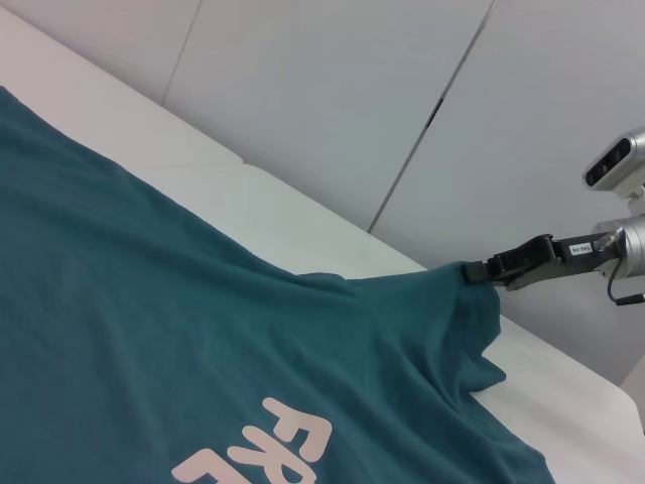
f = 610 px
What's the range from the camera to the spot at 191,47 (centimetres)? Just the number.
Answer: 93.7
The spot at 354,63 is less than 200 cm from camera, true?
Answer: yes
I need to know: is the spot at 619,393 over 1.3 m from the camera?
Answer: no
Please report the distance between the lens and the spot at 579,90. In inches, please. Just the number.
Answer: 29.6
